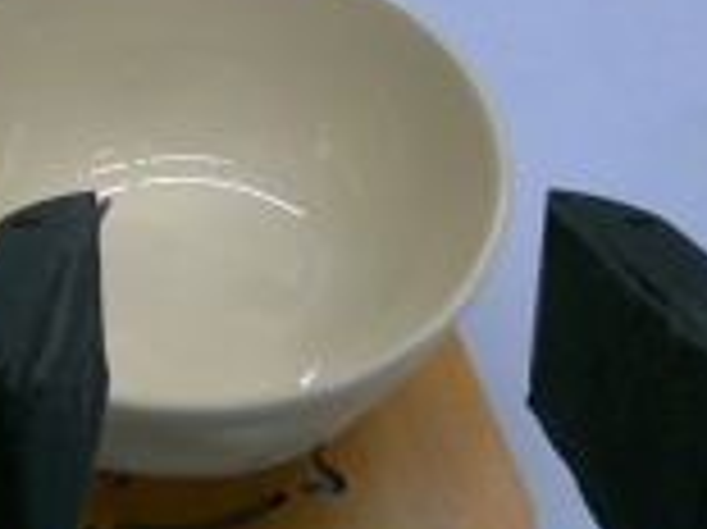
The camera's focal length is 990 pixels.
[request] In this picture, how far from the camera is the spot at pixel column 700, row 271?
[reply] 3 inches
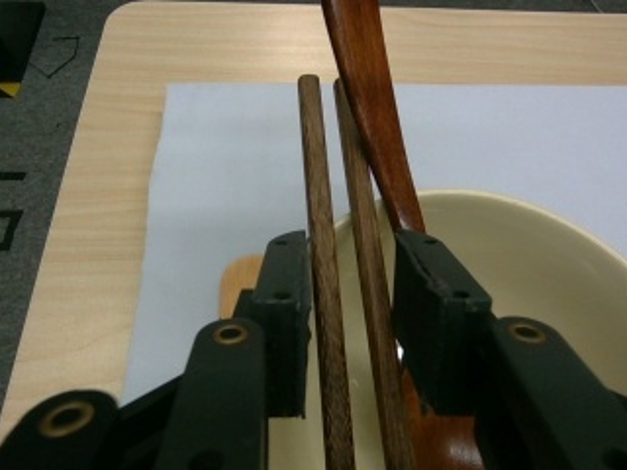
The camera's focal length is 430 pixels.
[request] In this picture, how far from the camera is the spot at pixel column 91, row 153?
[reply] 9 inches
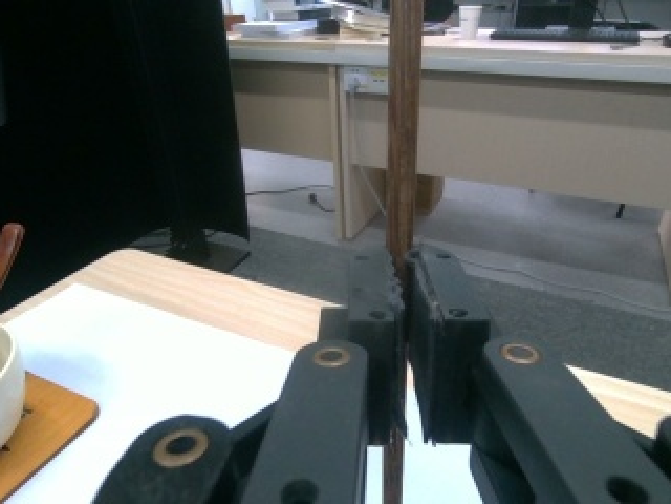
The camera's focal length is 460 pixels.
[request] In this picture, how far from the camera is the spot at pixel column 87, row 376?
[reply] 15 inches
